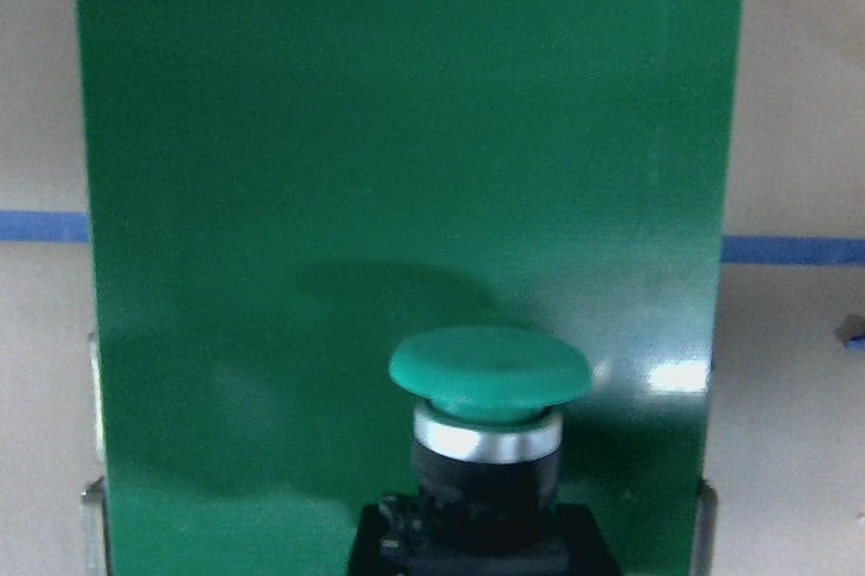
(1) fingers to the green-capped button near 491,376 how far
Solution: Distance is 4.9 centimetres.
